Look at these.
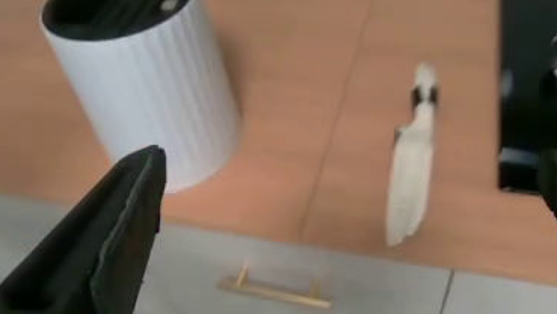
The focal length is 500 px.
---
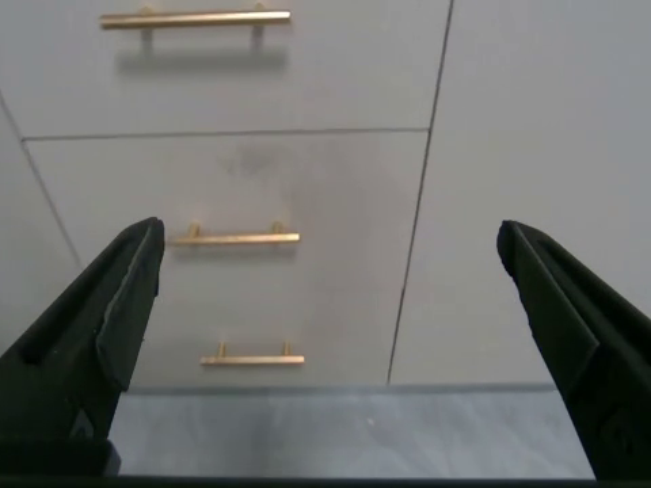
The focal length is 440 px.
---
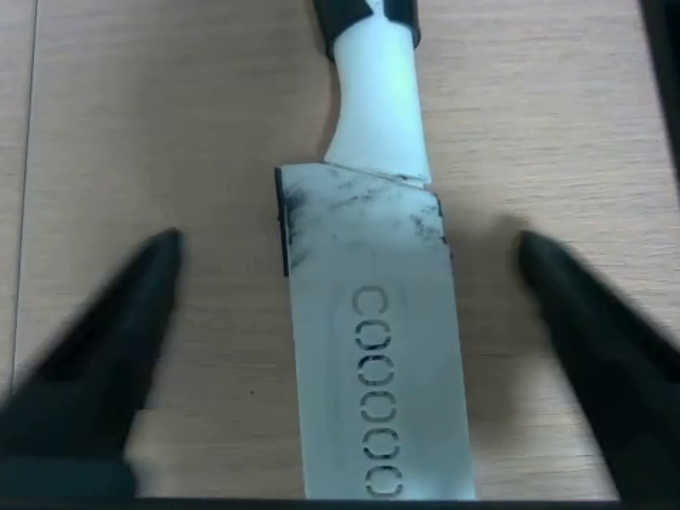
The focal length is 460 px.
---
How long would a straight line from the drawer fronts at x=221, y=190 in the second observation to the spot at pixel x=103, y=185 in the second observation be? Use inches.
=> The actual distance between the drawer fronts at x=221, y=190 in the second observation and the spot at pixel x=103, y=185 in the second observation is close to 5.1 in.
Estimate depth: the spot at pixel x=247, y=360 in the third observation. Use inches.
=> The spot at pixel x=247, y=360 in the third observation sits 5.8 in from the camera.
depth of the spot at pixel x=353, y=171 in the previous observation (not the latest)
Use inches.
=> Along the camera's viewing axis, the spot at pixel x=353, y=171 in the previous observation (not the latest) is 19.7 in out.
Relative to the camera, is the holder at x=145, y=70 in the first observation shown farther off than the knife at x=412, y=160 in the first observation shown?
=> no
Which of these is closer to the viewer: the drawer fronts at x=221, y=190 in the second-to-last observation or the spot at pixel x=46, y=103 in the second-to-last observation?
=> Of the drawer fronts at x=221, y=190 in the second-to-last observation and the spot at pixel x=46, y=103 in the second-to-last observation, the shallower in depth is the spot at pixel x=46, y=103 in the second-to-last observation.
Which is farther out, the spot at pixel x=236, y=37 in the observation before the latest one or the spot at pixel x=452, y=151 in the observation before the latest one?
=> Looking at the spot at pixel x=236, y=37 in the observation before the latest one and the spot at pixel x=452, y=151 in the observation before the latest one, the one further back is the spot at pixel x=452, y=151 in the observation before the latest one.
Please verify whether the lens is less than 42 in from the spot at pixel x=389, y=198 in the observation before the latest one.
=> yes
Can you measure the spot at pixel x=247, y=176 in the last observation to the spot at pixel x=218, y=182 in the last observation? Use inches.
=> As the crow flies, the spot at pixel x=247, y=176 in the last observation to the spot at pixel x=218, y=182 in the last observation is 0.4 in.
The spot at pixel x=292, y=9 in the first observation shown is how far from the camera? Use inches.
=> The picture puts the spot at pixel x=292, y=9 in the first observation shown at a depth of 31.5 in.
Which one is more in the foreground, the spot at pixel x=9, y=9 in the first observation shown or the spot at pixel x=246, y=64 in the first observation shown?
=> Of the spot at pixel x=9, y=9 in the first observation shown and the spot at pixel x=246, y=64 in the first observation shown, the one in front from the camera's view is the spot at pixel x=246, y=64 in the first observation shown.
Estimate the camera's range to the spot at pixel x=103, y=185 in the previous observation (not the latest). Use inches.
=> By my estimate, the spot at pixel x=103, y=185 in the previous observation (not the latest) is 18.9 in from the camera.
